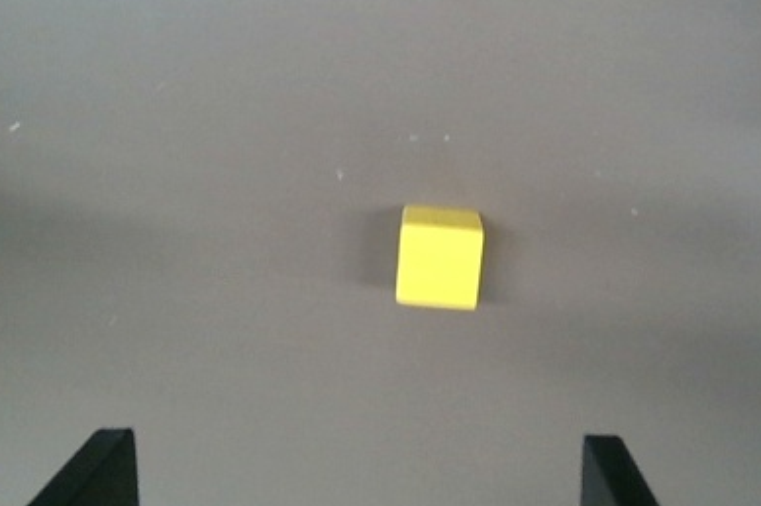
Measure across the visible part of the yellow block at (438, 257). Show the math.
Actual size: about 5.1 cm
Edges: (398, 254), (480, 261)
Size in the image = sqrt((480 - 398)^2 + (261 - 254)^2) = 82 px
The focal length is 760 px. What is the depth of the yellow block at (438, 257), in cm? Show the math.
Depth = focal length * actual size / size in the image = 760 * 5.1 / 82 = 47.3 cm
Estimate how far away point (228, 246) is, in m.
0.52
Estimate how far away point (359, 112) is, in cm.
49.5
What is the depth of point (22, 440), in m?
0.56
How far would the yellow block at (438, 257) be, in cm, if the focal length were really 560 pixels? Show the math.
Depth = focal length * actual size / size in the image = 560 * 5.1 / 82 = 34.8 cm
